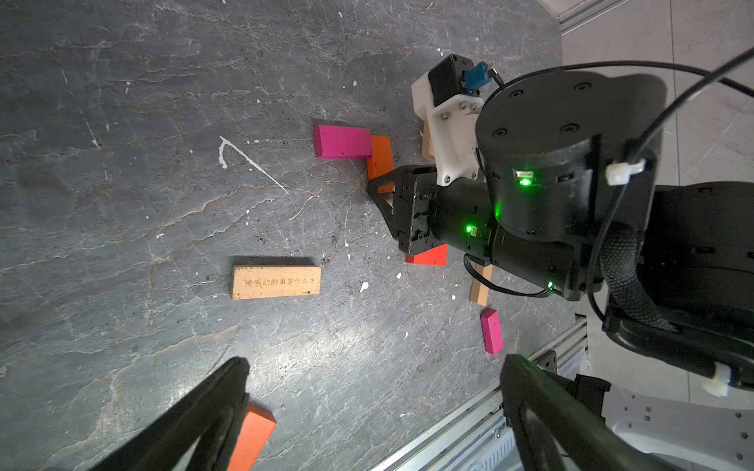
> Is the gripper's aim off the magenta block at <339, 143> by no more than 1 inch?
No
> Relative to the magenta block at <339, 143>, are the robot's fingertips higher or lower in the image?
Lower
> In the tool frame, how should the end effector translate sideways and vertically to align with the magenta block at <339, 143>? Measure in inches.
Left 1.5 inches and up 1.5 inches
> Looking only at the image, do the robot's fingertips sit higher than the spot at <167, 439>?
Yes
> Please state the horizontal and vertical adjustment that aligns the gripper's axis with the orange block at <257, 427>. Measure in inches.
Left 3.9 inches and down 6.0 inches
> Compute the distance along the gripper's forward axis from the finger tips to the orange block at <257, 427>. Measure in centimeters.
6.2 centimeters
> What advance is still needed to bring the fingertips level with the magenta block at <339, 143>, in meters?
0.213 meters
